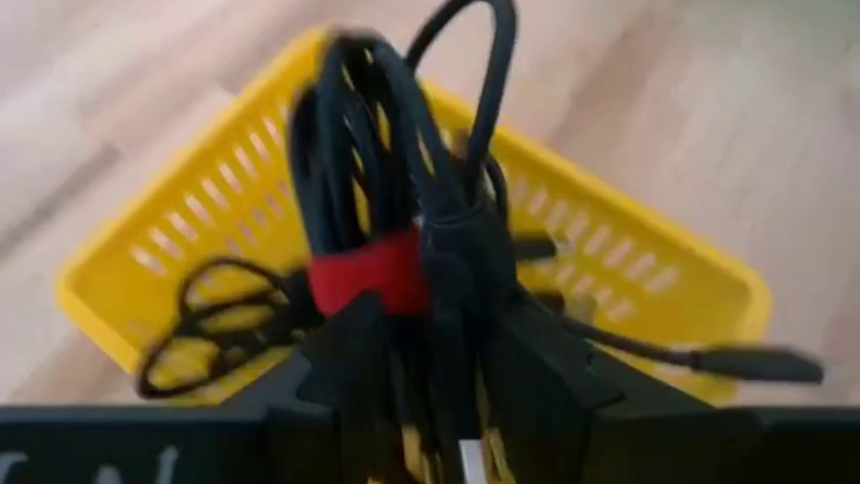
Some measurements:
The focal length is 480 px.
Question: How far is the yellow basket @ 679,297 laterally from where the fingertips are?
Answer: right: 3 inches

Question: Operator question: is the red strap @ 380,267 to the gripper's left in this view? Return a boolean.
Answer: true

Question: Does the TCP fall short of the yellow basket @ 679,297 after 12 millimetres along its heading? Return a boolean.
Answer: true

